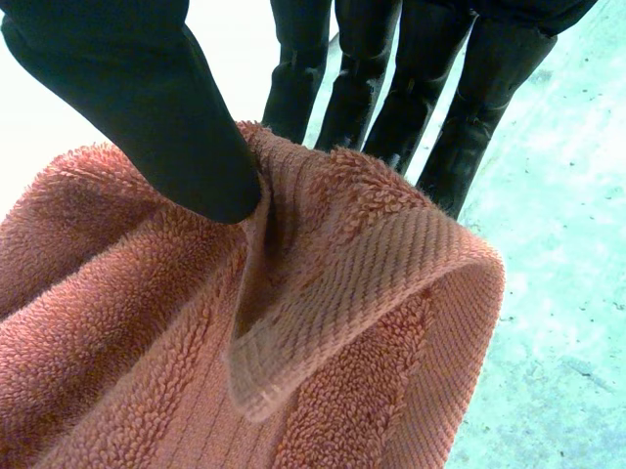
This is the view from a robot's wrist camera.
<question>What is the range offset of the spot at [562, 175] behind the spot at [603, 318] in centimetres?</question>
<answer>10.6 cm</answer>
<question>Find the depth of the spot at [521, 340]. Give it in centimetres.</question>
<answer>63.0 cm</answer>
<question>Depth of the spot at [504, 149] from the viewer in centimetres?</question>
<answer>77.0 cm</answer>
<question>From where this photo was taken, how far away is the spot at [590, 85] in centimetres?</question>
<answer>75.7 cm</answer>
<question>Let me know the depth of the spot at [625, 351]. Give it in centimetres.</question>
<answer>57.5 cm</answer>
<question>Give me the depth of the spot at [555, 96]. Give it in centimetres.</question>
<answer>77.1 cm</answer>
